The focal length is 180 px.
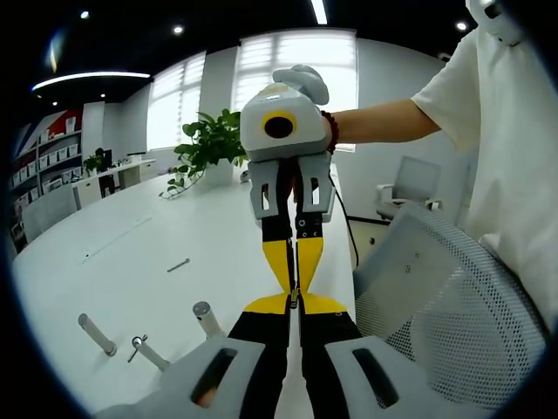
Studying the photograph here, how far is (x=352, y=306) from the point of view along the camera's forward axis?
0.23 meters

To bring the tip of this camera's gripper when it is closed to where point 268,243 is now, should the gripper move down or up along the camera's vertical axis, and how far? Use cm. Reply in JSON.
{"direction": "up", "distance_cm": 3.4}

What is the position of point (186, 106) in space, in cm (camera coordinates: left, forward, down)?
(193.5, 255.2, -194.6)

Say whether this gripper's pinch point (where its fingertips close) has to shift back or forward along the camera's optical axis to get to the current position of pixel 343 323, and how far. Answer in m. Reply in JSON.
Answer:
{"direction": "back", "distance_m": 0.044}

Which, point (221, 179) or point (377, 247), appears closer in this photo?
point (377, 247)

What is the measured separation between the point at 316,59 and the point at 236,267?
272.1cm

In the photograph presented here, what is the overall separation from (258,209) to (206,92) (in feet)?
10.52

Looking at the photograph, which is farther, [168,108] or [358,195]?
[168,108]

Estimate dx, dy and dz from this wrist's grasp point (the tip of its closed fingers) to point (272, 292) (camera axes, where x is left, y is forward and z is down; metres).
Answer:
(0.033, 0.142, 0.062)

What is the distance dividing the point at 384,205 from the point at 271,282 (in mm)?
1533

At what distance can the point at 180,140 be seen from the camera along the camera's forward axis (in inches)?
110.30

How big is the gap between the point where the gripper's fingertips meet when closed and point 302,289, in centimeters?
1.8

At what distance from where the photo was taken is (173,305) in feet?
0.67

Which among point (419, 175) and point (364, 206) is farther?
point (364, 206)

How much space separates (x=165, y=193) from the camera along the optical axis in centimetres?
67.7

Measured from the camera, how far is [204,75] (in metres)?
2.20

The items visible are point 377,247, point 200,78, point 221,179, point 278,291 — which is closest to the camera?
point 278,291

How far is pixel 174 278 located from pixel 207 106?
3.03 m

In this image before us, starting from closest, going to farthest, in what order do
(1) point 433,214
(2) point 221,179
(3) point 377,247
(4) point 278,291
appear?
(1) point 433,214
(4) point 278,291
(3) point 377,247
(2) point 221,179

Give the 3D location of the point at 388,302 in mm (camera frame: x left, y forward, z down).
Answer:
(-136, 212, 126)

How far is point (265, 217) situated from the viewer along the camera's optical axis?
0.509ft

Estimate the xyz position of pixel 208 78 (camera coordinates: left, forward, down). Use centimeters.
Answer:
(136.5, 220.4, -220.5)

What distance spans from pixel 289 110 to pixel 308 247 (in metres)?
0.10

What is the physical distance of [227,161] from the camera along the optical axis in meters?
0.76

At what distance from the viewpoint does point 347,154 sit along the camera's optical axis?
2193 millimetres

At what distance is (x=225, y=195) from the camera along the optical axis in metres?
0.68

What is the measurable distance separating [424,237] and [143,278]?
45.3cm
